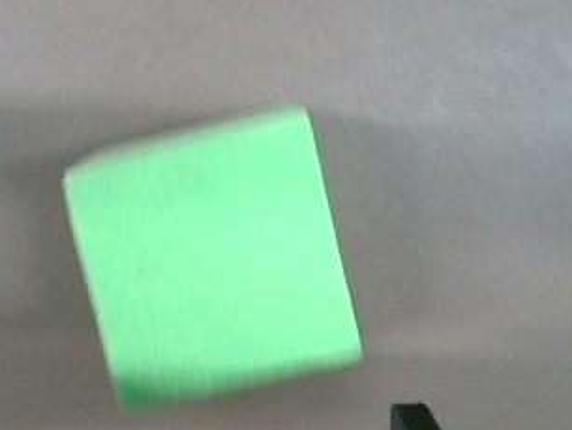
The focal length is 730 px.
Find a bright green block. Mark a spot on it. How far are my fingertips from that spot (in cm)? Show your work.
Where the fingertips would meet: at (180, 415), depth ≈ 16.4 cm
Bright green block: at (205, 233), depth ≈ 18.8 cm
Forward = object depth − fingertip depth = 18.8 − 16.4 = 2.4 cm
Right of the fingertips ≈ 0.5 cm
Down from the fingertips ≈ -3.8 cm
Total distance = √(forward² + right² + down²) = √(2.4² + 0.5² + (-3.8)²) = 4.5 cm
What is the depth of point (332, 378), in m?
0.233
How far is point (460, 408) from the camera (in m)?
0.232
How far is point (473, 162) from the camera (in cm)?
22.7
